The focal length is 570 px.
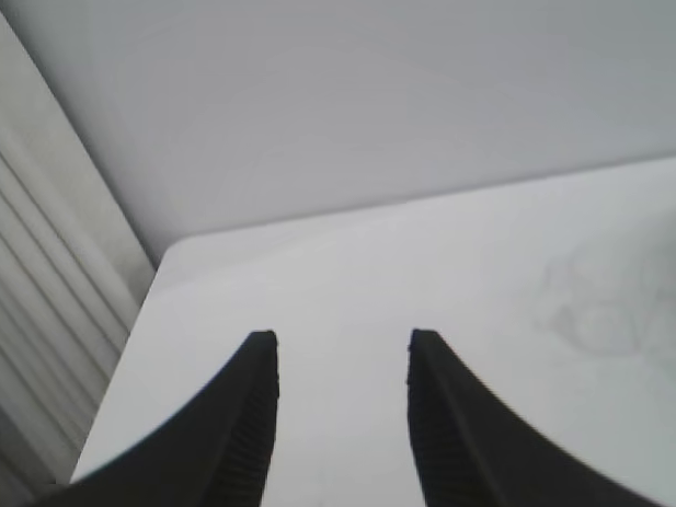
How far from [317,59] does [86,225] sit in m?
0.325

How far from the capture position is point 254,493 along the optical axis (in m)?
0.100

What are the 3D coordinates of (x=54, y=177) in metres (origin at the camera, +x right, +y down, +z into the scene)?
(-0.306, -0.082, 0.617)

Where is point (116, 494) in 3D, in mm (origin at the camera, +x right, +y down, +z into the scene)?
(-25, 27, 66)

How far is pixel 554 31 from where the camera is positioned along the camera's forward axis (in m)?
0.582

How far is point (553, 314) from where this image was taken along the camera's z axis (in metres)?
0.490

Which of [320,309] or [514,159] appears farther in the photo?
[514,159]

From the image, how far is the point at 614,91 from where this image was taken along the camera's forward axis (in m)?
0.625

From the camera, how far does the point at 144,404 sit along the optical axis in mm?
500

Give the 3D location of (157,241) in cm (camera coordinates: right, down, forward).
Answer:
(-23.6, -1.6, 74.4)

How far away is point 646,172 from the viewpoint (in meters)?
0.633

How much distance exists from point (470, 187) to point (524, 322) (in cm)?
25.3

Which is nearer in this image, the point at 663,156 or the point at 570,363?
the point at 570,363

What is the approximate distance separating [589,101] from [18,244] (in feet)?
2.101

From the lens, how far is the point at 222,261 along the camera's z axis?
653 mm

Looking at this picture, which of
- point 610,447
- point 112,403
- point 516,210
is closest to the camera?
point 610,447

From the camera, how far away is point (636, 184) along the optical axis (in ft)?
2.029

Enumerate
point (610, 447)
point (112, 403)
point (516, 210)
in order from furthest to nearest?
1. point (516, 210)
2. point (112, 403)
3. point (610, 447)

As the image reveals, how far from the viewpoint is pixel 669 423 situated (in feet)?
1.270

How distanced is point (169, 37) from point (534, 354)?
464 mm

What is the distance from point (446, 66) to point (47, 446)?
0.623m

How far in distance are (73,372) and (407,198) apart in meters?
0.446
